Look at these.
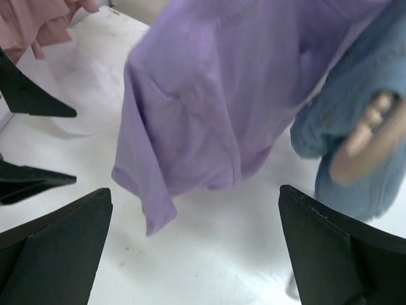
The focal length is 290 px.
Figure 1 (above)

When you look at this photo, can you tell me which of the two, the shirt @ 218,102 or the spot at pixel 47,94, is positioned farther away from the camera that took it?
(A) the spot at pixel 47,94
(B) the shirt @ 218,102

(A) the spot at pixel 47,94

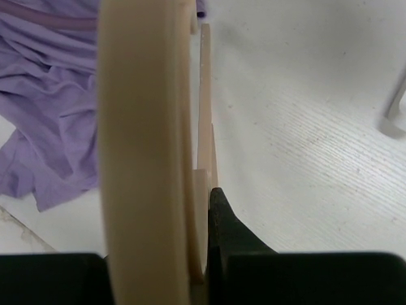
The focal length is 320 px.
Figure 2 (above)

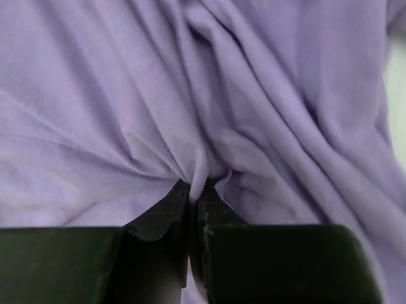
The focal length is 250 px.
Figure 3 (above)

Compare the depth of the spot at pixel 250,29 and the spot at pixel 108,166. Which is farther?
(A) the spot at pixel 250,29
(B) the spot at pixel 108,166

(B) the spot at pixel 108,166

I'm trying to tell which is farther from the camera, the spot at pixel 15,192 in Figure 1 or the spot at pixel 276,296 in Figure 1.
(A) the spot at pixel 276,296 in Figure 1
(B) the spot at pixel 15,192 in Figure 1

(A) the spot at pixel 276,296 in Figure 1

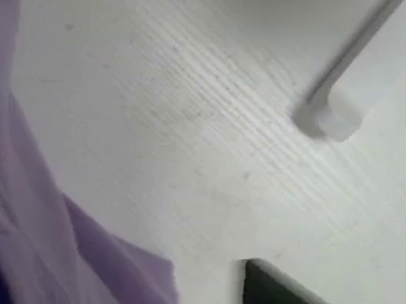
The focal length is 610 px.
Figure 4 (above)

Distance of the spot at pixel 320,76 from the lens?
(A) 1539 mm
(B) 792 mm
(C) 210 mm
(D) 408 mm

(D) 408 mm

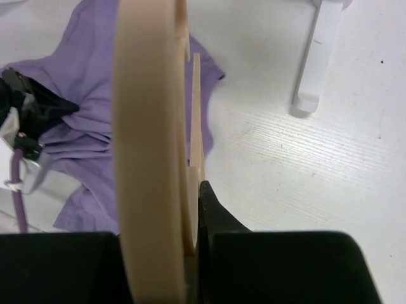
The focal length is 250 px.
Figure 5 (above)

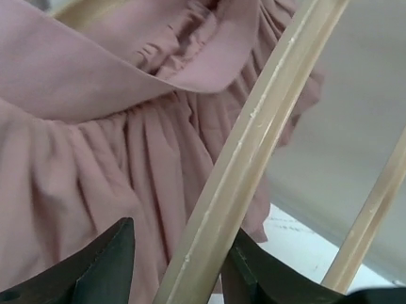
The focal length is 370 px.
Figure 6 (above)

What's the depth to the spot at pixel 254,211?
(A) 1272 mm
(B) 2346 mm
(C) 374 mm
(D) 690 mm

(C) 374 mm

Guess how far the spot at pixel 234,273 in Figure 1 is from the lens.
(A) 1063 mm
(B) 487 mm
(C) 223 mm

(B) 487 mm

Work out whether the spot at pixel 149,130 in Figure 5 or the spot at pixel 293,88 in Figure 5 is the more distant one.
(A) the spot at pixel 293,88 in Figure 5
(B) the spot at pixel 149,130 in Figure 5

(A) the spot at pixel 293,88 in Figure 5

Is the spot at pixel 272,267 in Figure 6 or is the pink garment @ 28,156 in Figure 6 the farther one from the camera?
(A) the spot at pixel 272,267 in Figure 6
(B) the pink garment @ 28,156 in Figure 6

(B) the pink garment @ 28,156 in Figure 6

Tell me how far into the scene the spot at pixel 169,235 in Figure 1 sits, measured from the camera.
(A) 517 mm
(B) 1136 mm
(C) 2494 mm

(A) 517 mm

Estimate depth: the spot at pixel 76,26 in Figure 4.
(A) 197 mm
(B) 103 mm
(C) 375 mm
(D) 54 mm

(C) 375 mm

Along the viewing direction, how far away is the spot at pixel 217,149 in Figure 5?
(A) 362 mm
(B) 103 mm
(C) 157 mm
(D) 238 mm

(A) 362 mm

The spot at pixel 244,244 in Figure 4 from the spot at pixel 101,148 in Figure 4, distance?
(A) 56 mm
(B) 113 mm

(B) 113 mm

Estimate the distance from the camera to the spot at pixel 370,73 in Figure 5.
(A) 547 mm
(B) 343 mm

(B) 343 mm

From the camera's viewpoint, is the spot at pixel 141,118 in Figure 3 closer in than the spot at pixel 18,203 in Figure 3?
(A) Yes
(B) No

(A) Yes

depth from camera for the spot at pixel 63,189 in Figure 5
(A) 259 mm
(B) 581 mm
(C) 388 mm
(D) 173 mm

(C) 388 mm

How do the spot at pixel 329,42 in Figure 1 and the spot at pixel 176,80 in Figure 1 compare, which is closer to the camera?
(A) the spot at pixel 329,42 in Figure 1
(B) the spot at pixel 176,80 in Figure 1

(B) the spot at pixel 176,80 in Figure 1

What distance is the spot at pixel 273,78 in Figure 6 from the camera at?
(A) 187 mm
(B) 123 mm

(B) 123 mm

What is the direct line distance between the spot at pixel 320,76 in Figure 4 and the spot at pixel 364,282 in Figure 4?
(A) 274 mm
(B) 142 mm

(B) 142 mm

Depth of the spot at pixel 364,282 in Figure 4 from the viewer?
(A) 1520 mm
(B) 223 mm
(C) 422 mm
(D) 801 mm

(C) 422 mm

